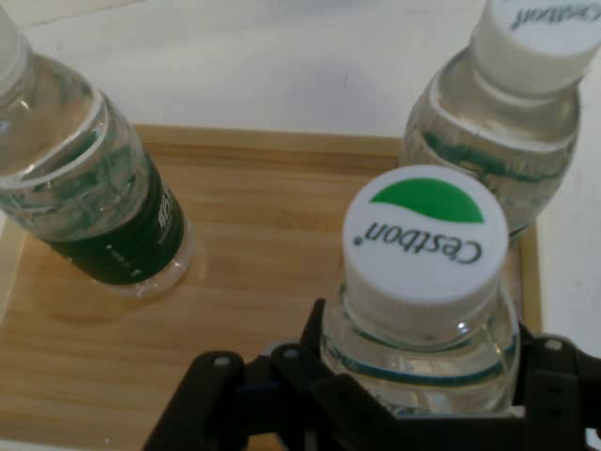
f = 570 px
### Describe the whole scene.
Three clear plastic water bottles with white caps stand on or around a light wooden tray, which rests on a white surface. A black gripper reaches in from the bottom of the picture and is around the nearest bottle.

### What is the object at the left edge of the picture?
It is a clear plastic water bottle with a green label.

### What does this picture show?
A black gripper is around a clear water bottle with a white cap, with two more bottles nearby and a wooden tray beneath.

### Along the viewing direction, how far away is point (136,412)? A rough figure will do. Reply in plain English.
From where the picture was taken, point (136,412) is about 30 cm away.

